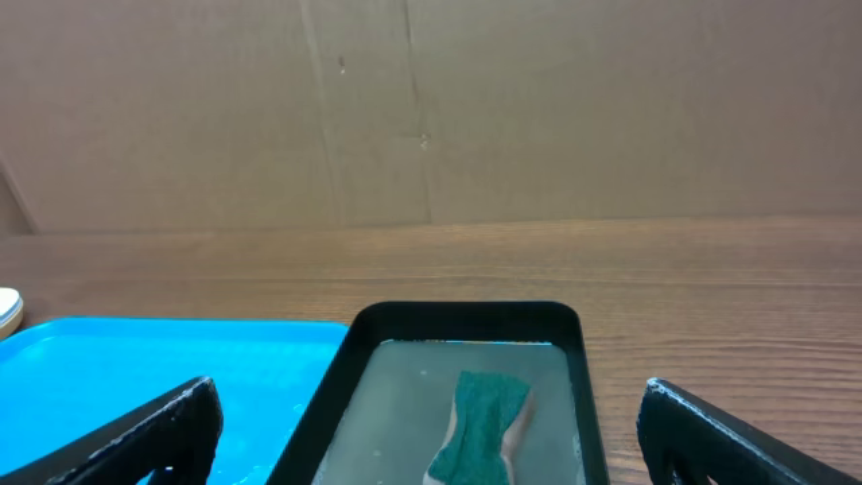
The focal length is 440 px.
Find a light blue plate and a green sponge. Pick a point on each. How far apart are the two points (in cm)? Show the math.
Light blue plate: at (88, 365), depth ≈ 43.3 cm
Green sponge: at (489, 418), depth ≈ 28.5 cm
Gap across the image ≈ 38.1 cm
Depth gap = 43.3 − 28.5 = 14.8 cm
Distance = √(gap across the image² + depth gap²) = √(38.1² + 14.8²) = 40.9 cm
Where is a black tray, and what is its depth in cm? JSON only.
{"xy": [536, 322], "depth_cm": 37.5}
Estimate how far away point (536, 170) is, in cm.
59.2
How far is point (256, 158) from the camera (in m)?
0.677
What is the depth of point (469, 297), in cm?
46.8
